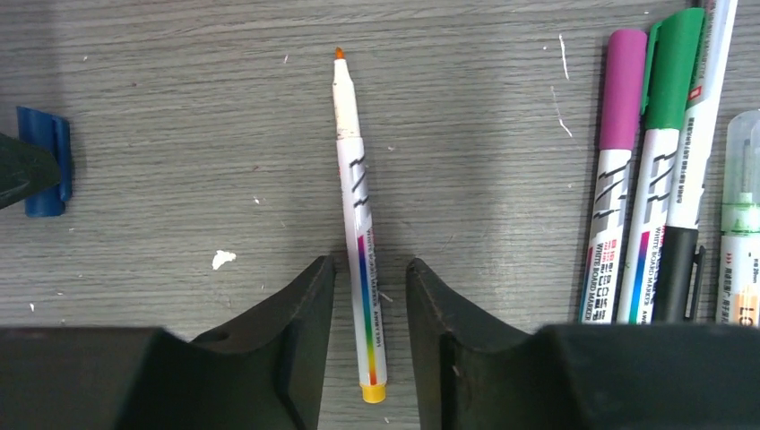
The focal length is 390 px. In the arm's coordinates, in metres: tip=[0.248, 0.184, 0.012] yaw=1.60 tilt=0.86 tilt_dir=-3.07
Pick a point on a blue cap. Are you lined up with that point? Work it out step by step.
Blue cap: at (43, 127)
Where the gripper would land if lowered vertically: (367, 266)
Offset right in the image: about -0.120 m
Offset up in the image: about 0.053 m
Image right, in the arm's axes = (cos(yaw), sin(yaw)) = (cos(1.60), sin(1.60)) = (-0.029, 1.000)
Image up, in the arm's axes = (-sin(yaw), cos(yaw)) = (-1.000, -0.029)
Move = offset right * image right + offset up * image up = -0.120 * (-0.029, 1.000) + 0.053 * (-1.000, -0.029) = (-0.050, -0.122) m
Goal = tip + move = (0.248, 0.184) + (-0.050, -0.122) = (0.198, 0.062) m
Distance to move = sqrt((-0.050)^2 + (-0.122)^2) = 0.132 m
Lined up (within 0.02 m)? 0.132 >= 0.02, so no
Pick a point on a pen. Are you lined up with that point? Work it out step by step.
Pen: at (357, 215)
Where the gripper would land if lowered vertically: (367, 266)
Offset right in the image: about -0.003 m
Offset up in the image: about 0.019 m
Image right, in the arm's axes = (cos(yaw), sin(yaw)) = (cos(1.60), sin(1.60)) = (-0.029, 1.000)
Image up, in the arm's axes = (-sin(yaw), cos(yaw)) = (-1.000, -0.029)
Move = offset right * image right + offset up * image up = -0.003 * (-0.029, 1.000) + 0.019 * (-1.000, -0.029) = (-0.019, -0.004) m
Goal = tip + move = (0.248, 0.184) + (-0.019, -0.004) = (0.229, 0.180) m
Distance to move = sqrt((-0.019)^2 + (-0.004)^2) = 0.019 m
Lined up (within 0.02 m)? 0.019 < 0.02, so yes
